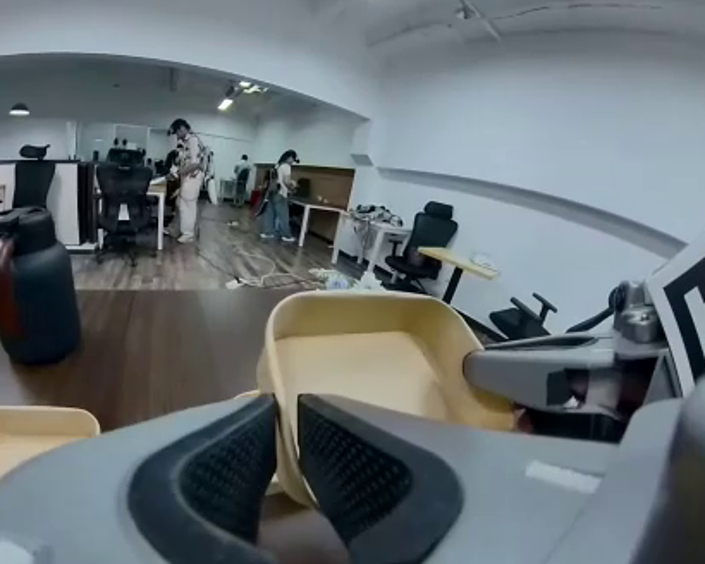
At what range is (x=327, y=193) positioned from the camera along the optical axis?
15.541 feet

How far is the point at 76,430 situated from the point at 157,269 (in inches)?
98.69

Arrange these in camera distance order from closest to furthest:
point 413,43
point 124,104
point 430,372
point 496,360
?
1. point 496,360
2. point 430,372
3. point 413,43
4. point 124,104

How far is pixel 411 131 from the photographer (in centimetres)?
312.0

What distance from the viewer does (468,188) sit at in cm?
281.1

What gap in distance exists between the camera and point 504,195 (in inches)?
99.94

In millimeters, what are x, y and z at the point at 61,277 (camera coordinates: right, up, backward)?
(-378, 2, -207)

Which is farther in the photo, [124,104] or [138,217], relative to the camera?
[124,104]

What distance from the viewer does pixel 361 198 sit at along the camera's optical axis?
154.36 inches

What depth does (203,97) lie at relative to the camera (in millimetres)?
4077

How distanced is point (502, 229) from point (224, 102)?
5.53 metres

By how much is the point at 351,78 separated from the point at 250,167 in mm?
3140

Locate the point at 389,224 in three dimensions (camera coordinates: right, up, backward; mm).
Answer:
(452, 681, -3128)

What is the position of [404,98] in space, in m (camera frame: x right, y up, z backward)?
(0.805, 2.390, -3.094)

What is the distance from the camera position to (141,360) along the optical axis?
298 mm

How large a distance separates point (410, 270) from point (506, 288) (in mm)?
1002

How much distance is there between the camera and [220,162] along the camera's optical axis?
15.885 feet

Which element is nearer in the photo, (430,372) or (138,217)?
(430,372)

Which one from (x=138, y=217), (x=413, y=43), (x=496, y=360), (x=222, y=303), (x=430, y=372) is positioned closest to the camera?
(x=496, y=360)

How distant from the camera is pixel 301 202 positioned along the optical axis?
4122mm

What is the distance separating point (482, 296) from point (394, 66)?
127.21 inches

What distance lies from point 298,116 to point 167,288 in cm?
514.0

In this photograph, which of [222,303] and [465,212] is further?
[465,212]
